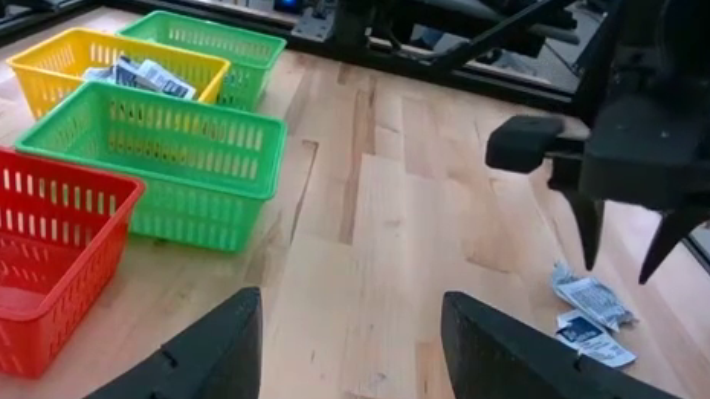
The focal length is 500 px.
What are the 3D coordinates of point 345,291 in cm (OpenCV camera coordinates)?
(-0.7, 6.3, 33.6)

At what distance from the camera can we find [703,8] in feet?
0.846

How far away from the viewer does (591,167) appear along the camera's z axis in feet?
0.841

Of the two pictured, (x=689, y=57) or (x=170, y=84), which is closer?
(x=689, y=57)

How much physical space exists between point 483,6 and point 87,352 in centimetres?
90.3

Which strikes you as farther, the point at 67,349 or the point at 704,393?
the point at 704,393

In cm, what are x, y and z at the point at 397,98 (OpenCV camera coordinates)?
(5.4, -13.0, 65.9)

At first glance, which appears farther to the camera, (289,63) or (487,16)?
(487,16)

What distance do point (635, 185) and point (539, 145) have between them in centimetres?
7.9

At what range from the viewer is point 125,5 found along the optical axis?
0.738 meters

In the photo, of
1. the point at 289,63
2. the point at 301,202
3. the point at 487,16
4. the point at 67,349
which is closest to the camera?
the point at 67,349

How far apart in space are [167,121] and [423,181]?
244 millimetres

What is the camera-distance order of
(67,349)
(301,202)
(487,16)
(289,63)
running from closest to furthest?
1. (67,349)
2. (301,202)
3. (289,63)
4. (487,16)

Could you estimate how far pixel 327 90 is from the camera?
0.628 meters

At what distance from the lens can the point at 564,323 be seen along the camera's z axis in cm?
36.2

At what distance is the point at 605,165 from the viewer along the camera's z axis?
25.2cm

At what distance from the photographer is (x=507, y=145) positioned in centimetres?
33.1

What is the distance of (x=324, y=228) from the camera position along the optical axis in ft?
1.275

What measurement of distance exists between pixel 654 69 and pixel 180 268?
0.294m

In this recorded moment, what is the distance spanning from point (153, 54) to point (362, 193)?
0.253m

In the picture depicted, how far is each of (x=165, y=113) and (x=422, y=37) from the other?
535mm

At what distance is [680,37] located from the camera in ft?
0.858

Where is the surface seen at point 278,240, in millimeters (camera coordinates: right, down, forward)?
(-57, 31, 363)
